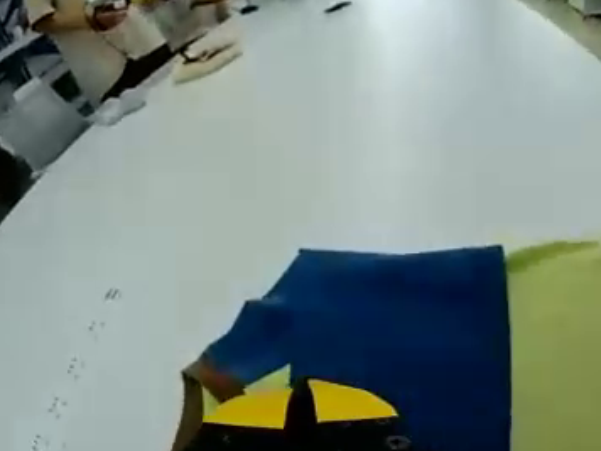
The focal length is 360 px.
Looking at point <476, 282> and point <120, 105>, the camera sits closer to point <476, 282>.
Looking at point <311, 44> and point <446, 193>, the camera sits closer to point <446, 193>.
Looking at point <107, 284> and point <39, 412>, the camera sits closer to point <39, 412>.
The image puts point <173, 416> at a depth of 20.3 centimetres.
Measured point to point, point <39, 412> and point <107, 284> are 15.2 centimetres apart.
